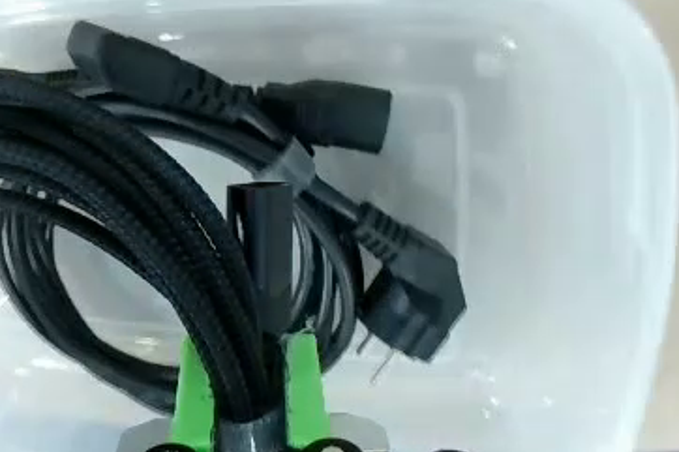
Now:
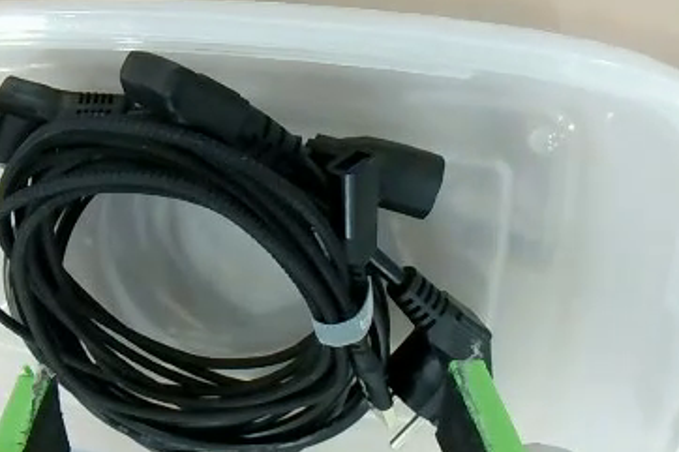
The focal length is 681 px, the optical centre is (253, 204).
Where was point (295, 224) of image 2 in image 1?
moved
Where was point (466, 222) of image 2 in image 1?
[425, 151]
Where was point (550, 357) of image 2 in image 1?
[531, 279]
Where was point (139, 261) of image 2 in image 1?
hidden
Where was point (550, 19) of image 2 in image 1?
out of view
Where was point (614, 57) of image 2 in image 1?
out of view
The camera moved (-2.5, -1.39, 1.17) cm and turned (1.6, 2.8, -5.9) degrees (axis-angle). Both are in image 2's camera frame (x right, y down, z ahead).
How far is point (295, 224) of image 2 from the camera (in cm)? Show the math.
In image 1: it moved, so can't triangulate
Depth ~ 19.4 cm
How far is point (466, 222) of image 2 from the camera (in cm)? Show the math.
In image 1: (425, 151)
Lens distortion: small
Corrected for the turn = (425, 151) rotated by (-1.6, -2.8, 5.9) degrees = (393, 187)
Disparity in x = 393 - 466 = -73 px
Pixels from centre = 393 - 253 = 140 px
Depth = (focal length * move right - pixels from centre * move ahead) / disparity = (681 * (-2.5) - 140 * 1.17) / (-73) = (-1702.5 - 163.8) / (-73) = -1866.3 / (-73) = 25.6 cm
